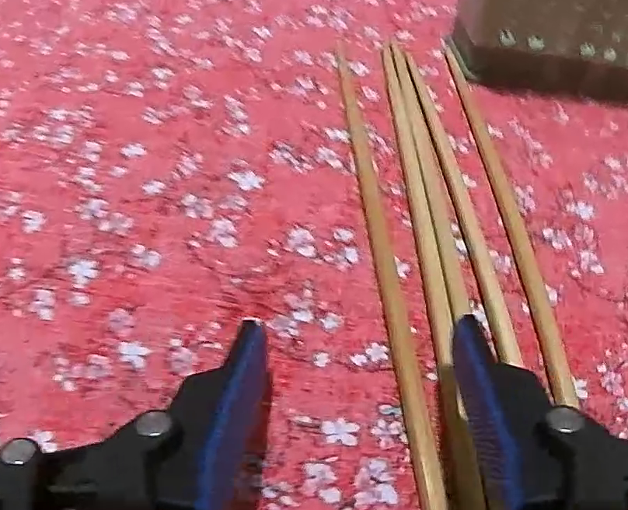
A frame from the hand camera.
[request] which is nearer, the spot at x=505, y=21 or the spot at x=78, y=191
[reply] the spot at x=78, y=191
[request] how far past the spot at x=147, y=183 is the spot at x=444, y=123, depth-wise
[reply] about 3.3 centimetres
[request] Need depth of the spot at x=496, y=346 from the camera.
[reply] about 14.9 centimetres
[request] Length of the straight line joining the spot at x=444, y=123 and the spot at x=147, y=183?
[reply] about 14.2 centimetres
[request] Tell me the distance from the viewpoint to the spot at x=273, y=410.
[reply] about 13.6 centimetres
